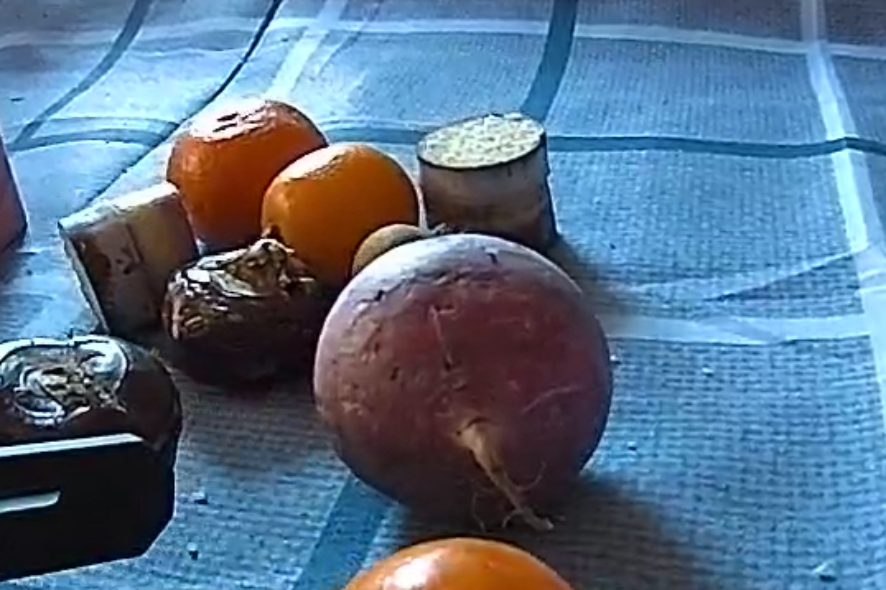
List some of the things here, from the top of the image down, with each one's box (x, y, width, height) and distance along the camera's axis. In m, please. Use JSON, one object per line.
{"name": "orange tangerine", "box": [166, 99, 158, 153], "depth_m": 0.268}
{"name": "cut root vegetable piece", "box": [418, 114, 140, 135], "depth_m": 0.248}
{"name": "orange tangerine", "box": [262, 143, 160, 144], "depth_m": 0.245}
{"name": "cut root vegetable piece", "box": [59, 185, 139, 151], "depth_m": 0.236}
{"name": "purple round radish", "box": [313, 234, 300, 295], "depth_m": 0.160}

